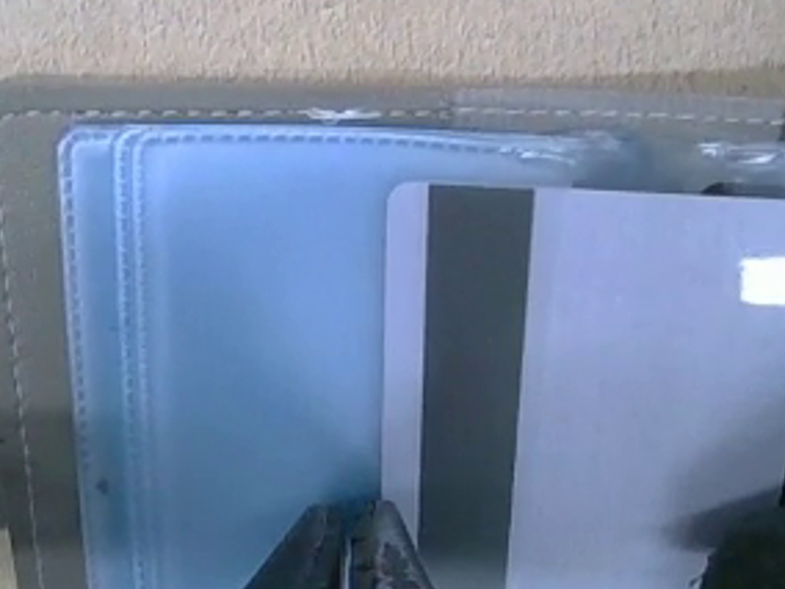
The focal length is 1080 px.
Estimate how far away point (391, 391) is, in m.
0.142
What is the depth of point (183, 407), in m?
0.140
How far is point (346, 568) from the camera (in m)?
0.120
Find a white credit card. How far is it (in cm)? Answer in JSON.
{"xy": [645, 421], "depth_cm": 14.2}
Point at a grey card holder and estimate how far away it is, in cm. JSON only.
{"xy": [205, 308], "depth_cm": 13.5}
